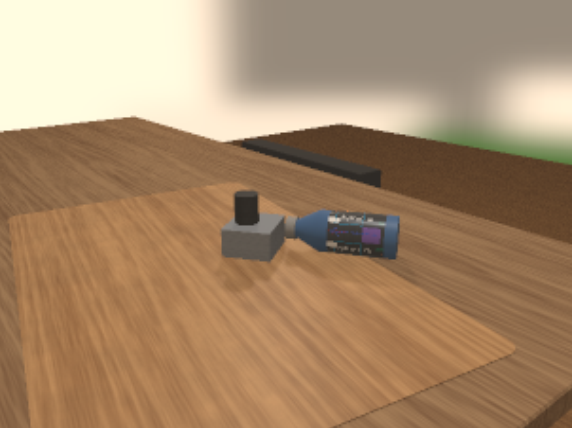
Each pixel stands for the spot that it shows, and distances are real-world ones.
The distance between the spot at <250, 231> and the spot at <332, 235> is 10 centimetres.
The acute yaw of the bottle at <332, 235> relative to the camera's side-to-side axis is 16 deg.
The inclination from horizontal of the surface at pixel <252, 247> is 90 deg.
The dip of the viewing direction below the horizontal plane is 20 deg.
